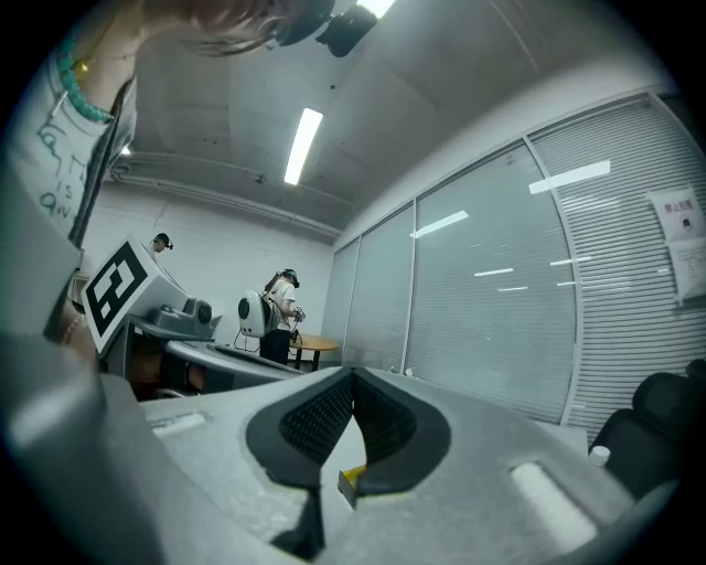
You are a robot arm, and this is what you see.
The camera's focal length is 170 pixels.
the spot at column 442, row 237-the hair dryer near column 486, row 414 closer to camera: Not found
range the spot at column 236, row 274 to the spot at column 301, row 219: 1.6 m
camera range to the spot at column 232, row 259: 2.8 m
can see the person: Yes
